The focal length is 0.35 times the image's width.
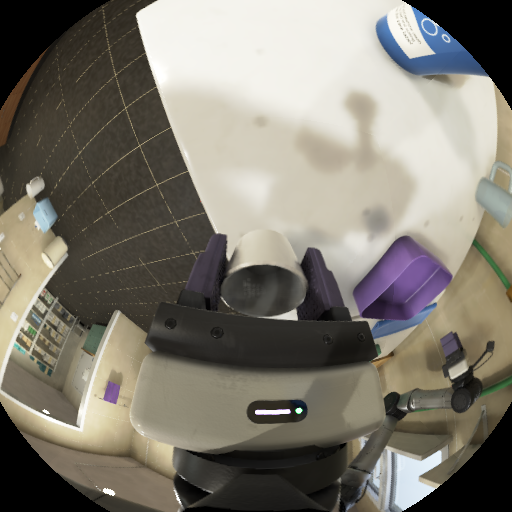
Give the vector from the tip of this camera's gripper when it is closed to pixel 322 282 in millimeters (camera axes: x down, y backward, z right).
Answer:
(12, 35, 32)

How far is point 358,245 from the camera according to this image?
0.22 metres

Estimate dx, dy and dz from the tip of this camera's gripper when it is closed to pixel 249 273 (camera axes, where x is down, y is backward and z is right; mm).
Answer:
(11, -12, -11)

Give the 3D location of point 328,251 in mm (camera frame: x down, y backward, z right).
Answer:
(-6, -226, 98)

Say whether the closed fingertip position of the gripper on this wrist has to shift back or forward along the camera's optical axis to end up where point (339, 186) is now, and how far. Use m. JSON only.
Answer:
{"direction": "forward", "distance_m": 0.036}

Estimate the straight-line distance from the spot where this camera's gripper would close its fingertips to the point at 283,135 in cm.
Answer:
11.8

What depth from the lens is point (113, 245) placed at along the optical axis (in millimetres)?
1332

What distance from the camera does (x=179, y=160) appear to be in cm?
88.8

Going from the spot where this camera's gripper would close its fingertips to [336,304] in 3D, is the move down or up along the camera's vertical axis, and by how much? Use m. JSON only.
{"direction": "down", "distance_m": 0.022}

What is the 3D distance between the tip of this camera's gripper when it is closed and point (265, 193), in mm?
84

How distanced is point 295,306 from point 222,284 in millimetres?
51

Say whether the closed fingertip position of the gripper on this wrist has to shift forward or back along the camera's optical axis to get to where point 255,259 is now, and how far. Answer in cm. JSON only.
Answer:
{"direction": "back", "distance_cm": 4.0}

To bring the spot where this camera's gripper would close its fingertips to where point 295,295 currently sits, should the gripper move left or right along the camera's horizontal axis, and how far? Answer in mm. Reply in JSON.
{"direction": "right", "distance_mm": 21}

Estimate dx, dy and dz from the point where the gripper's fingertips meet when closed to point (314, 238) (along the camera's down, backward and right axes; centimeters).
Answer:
(-2.5, -8.3, 6.8)

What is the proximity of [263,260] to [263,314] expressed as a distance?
0.173 ft

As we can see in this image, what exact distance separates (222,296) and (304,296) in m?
0.05

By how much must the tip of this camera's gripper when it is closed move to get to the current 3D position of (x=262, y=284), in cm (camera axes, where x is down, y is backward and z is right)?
(1.9, -1.0, -0.1)

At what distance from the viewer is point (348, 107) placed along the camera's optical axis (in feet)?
0.36

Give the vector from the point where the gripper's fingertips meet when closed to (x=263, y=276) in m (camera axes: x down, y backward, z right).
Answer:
(0.013, -0.014, 0.000)

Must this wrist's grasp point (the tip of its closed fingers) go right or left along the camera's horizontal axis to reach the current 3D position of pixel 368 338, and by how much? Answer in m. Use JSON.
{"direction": "right", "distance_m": 0.045}
